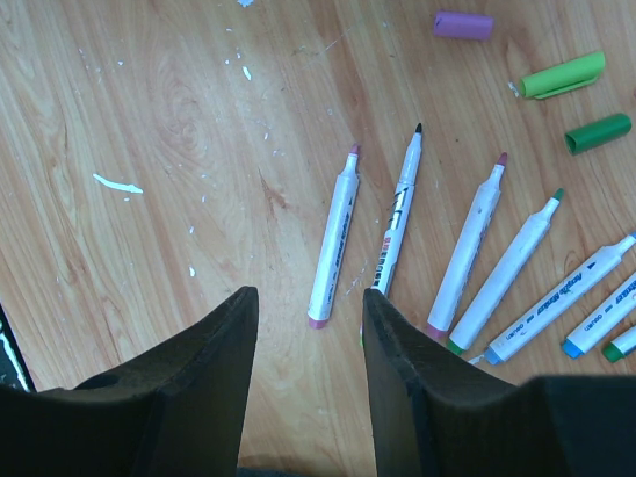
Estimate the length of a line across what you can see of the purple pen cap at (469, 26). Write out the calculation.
Actual size ~ 3.1 cm
Edges: (434, 22), (492, 29)
Size in pixels = sqrt((492 - 434)**2 + (29 - 22)**2) = 58 px
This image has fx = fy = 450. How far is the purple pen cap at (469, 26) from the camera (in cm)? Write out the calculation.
Distance = focal length * actual size / size in pixels = 450 * 3.1 / 58 = 24.1 cm
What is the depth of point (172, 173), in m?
0.278
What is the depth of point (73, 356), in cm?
30.2
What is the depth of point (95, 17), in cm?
26.9
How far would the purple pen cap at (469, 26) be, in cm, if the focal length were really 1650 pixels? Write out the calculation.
Distance = focal length * actual size / size in pixels = 1650 * 3.1 / 58 = 88.2 cm
